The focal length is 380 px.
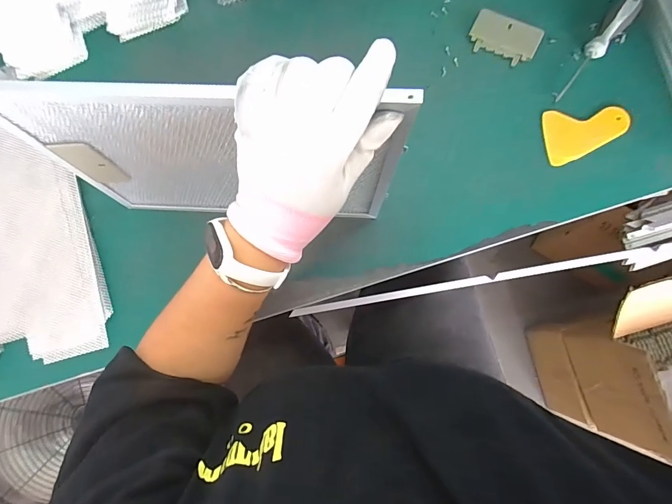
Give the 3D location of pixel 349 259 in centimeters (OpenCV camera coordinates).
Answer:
(1.6, 1.3, 50.3)

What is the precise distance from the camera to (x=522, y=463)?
0.779 ft

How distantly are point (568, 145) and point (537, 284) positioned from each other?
2.562ft

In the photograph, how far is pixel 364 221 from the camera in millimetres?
515

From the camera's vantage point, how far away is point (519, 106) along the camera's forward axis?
538 mm

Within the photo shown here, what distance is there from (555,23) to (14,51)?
0.73m

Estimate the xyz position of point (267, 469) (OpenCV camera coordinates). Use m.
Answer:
(-0.045, 0.142, 0.235)

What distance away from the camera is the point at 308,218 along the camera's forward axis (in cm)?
27.9

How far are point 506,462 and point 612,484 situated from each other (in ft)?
0.18

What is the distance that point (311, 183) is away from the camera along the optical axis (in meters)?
0.26

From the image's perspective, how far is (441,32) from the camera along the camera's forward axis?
550 mm

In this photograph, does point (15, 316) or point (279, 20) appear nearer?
point (15, 316)

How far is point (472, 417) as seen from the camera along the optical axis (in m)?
0.27

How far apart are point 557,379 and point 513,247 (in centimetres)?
40.7

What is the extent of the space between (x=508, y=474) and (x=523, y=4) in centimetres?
57.7

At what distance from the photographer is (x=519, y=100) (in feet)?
1.76

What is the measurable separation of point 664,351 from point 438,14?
2.685ft

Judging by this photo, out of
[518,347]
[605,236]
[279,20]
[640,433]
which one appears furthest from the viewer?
[518,347]

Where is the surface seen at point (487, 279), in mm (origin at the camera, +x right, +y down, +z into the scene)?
(242, 49, 648)

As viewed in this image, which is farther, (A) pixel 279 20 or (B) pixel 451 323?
(B) pixel 451 323

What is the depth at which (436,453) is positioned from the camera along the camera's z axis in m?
0.25

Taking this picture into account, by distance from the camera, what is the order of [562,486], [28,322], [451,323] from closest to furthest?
[562,486] → [28,322] → [451,323]

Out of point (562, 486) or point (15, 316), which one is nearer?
point (562, 486)
